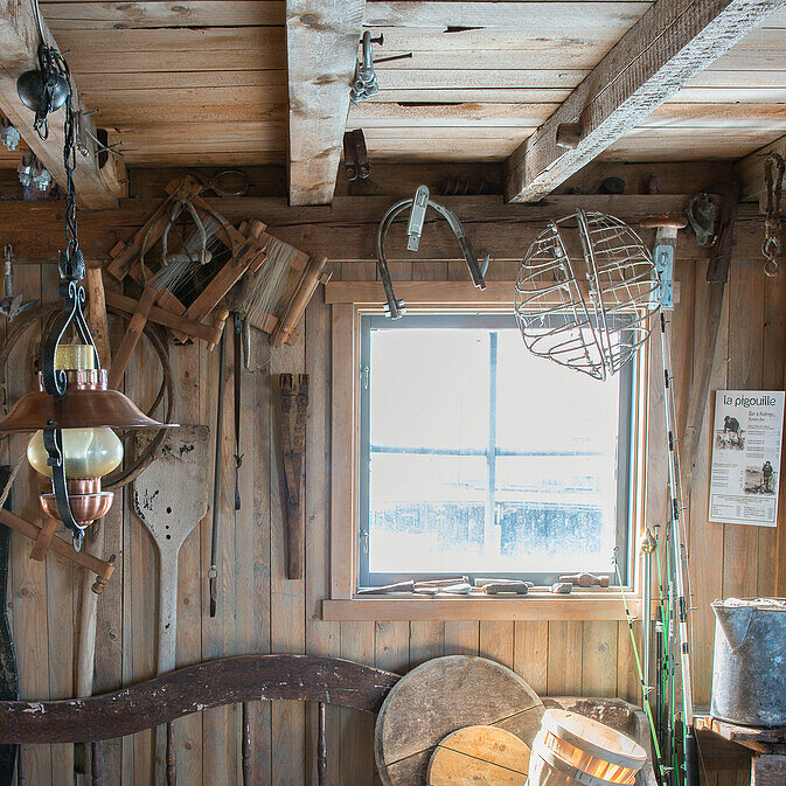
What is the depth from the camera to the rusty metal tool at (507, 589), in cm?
319.7
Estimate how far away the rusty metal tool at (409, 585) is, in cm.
325.2
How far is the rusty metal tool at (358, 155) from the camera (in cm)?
288.5
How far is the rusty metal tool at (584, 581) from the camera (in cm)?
323.8
